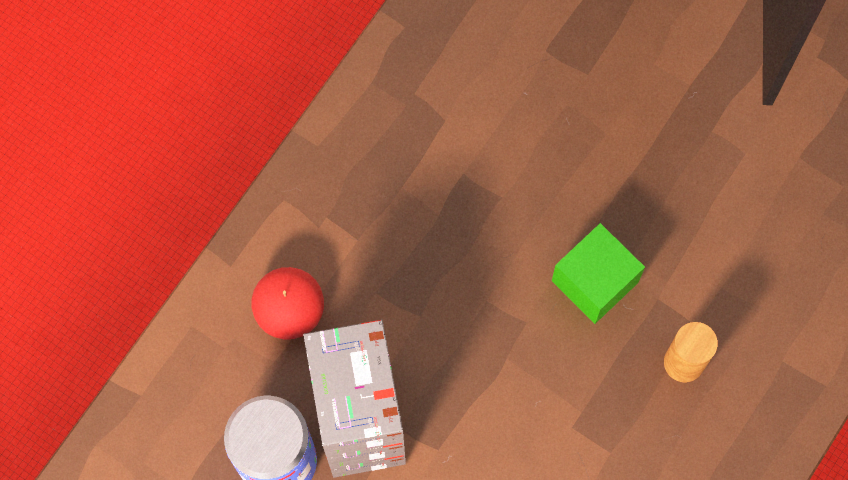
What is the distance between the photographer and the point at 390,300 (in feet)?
5.33

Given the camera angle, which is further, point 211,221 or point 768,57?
point 211,221

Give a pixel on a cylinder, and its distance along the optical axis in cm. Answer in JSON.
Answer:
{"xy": [690, 352], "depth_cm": 153.2}

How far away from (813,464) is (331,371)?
432 millimetres

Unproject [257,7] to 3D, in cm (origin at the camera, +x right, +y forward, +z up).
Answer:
(-24.0, 271.3, 33.5)

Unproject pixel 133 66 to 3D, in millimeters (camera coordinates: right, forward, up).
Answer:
(-415, 2689, 248)

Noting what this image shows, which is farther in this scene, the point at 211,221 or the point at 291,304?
the point at 211,221

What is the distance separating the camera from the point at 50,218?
8.621ft

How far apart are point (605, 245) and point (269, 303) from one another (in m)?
0.29

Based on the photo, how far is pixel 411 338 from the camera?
1614mm

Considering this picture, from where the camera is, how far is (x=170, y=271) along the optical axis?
2.61 meters

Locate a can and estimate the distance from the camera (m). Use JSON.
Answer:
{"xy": [270, 441], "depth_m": 1.467}

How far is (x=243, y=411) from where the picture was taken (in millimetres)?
1474

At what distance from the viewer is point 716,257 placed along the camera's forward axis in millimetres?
1633

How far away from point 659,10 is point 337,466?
0.51m

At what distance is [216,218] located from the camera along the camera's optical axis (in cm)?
262.7

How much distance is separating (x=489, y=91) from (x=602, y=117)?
4.05 inches

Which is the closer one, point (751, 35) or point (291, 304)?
point (291, 304)

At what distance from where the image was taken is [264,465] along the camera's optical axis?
146.2 centimetres
